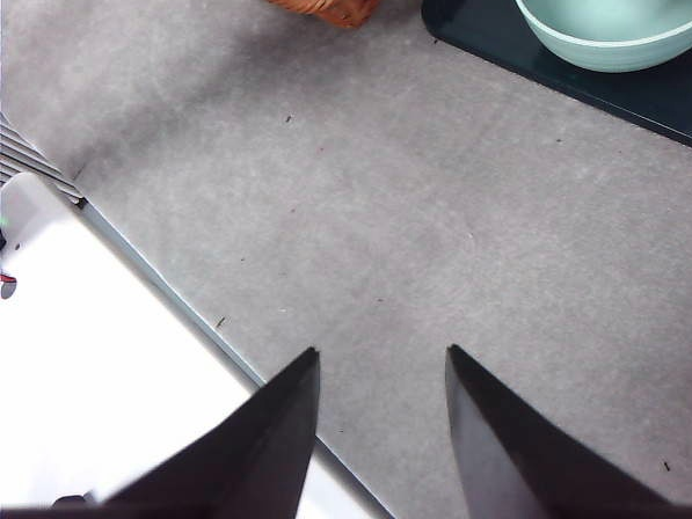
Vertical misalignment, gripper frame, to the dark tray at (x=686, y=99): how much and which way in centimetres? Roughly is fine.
4 up
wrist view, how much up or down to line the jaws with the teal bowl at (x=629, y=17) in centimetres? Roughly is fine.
8 up
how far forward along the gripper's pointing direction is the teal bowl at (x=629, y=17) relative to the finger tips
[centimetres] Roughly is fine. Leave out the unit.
24
